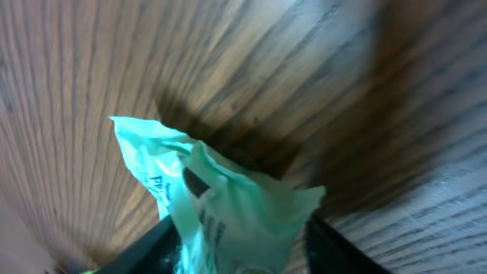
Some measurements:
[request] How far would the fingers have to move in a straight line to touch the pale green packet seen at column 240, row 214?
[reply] 18 mm.
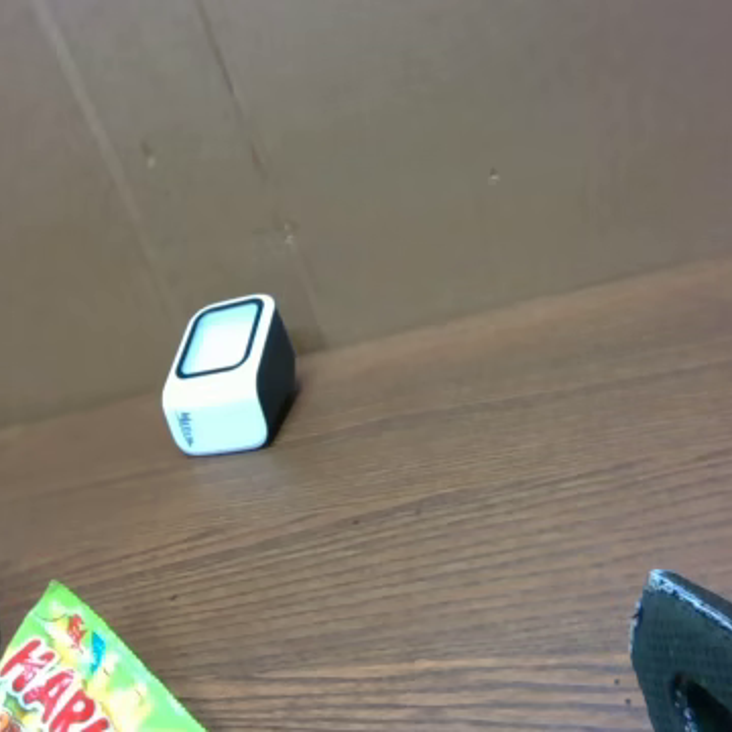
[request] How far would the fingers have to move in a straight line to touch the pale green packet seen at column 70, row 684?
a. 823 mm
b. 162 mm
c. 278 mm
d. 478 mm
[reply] c
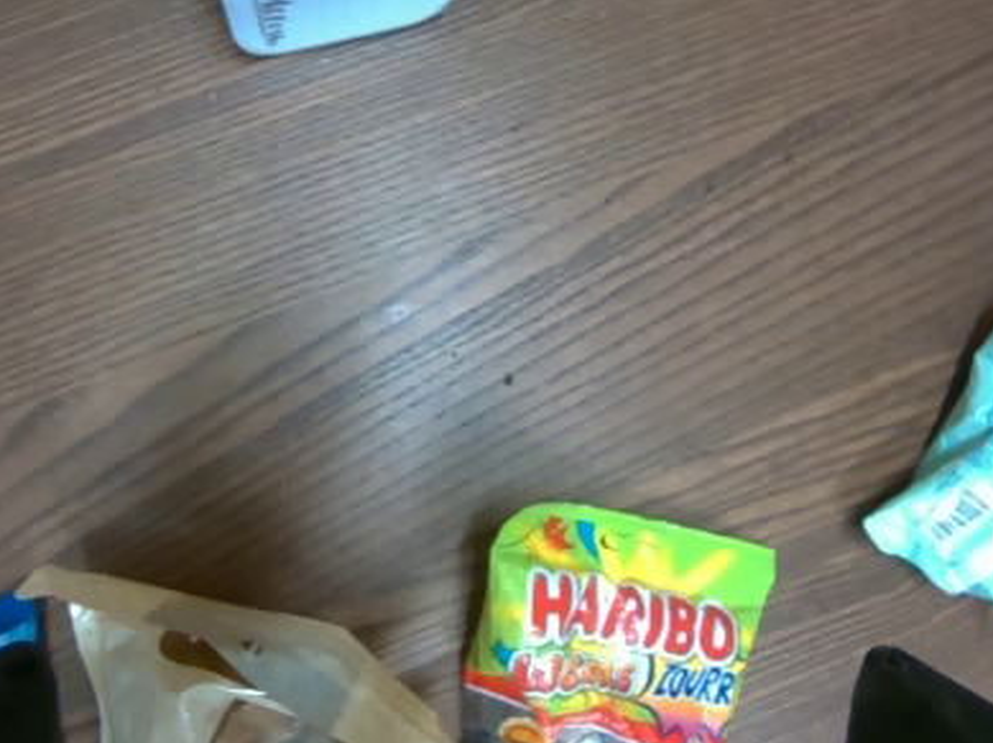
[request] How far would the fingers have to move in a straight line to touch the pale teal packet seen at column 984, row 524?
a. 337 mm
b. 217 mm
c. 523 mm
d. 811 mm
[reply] a
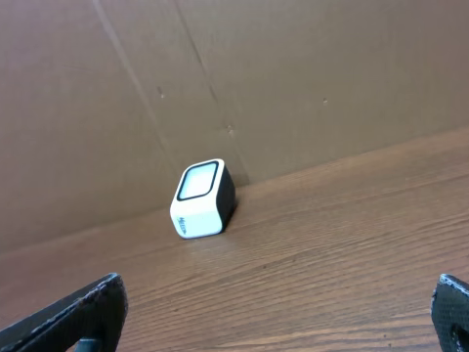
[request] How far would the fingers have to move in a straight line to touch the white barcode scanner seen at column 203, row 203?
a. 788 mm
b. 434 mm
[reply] b
